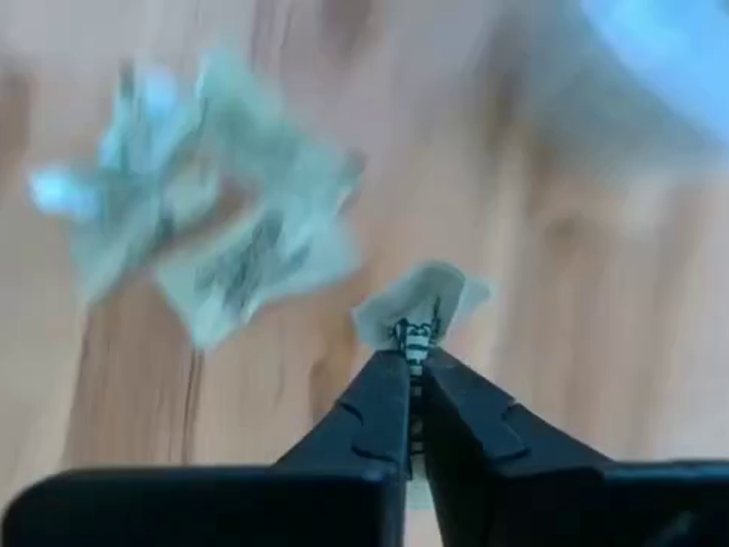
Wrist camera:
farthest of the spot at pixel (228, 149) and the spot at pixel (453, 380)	spot at pixel (228, 149)
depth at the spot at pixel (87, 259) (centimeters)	15
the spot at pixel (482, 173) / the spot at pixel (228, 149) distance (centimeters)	8
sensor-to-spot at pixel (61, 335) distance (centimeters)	15
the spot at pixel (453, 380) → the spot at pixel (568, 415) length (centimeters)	9
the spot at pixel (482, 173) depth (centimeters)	15
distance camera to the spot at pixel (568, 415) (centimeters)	15
